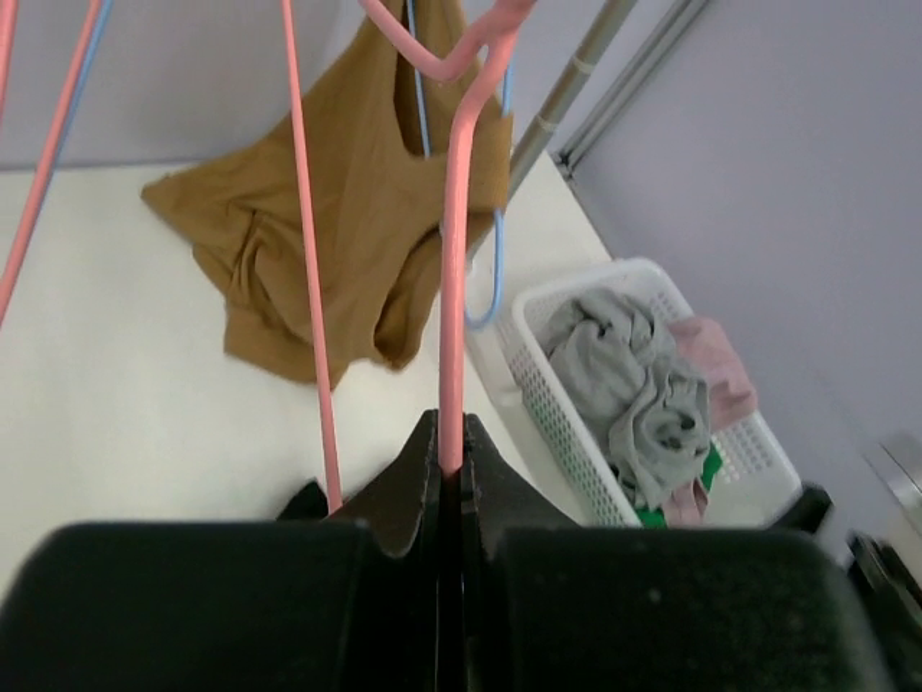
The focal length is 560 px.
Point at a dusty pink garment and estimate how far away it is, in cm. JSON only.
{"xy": [702, 342], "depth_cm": 68.7}
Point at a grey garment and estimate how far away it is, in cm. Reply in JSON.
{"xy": [638, 397], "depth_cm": 58.5}
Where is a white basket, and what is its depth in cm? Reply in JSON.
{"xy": [757, 482], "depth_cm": 67.8}
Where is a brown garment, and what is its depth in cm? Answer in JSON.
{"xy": [379, 193], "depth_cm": 42.5}
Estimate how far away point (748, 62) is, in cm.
72.2
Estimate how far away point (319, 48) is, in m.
0.573
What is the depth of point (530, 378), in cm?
62.3
